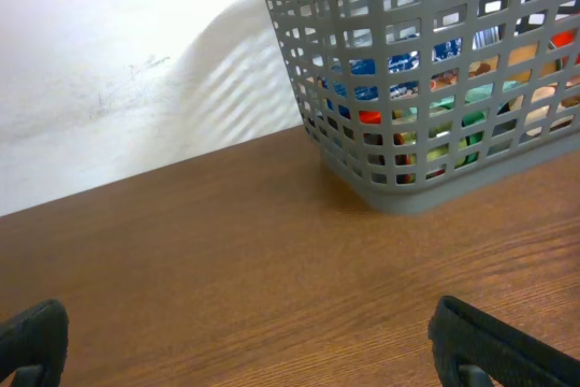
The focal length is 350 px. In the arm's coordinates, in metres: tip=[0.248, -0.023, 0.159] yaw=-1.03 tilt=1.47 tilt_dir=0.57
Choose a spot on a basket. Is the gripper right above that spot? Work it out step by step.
Basket: pixel (448, 87)
Spot straight below the gripper: below the image
Error right in the image: about 0.146 m
Error up in the image: about 0.217 m
Image right, in the arm's axes = (cos(yaw), sin(yaw)) = (cos(-1.03), sin(-1.03)) = (0.515, -0.857)
Image up, in the arm's axes = (-sin(yaw), cos(yaw)) = (0.857, 0.515)
Move = error right * image right + error up * image up = 0.146 * (0.515, -0.857) + 0.217 * (0.857, 0.515) = (0.261, -0.013) m
Target = tip + move = (0.248, -0.023) + (0.261, -0.013) = (0.509, -0.036) m
Distance to move = sqrt(0.261^2 + (-0.013)^2) = 0.261 m
Lined up (within 0.02 m)? 0.261 >= 0.02, so no
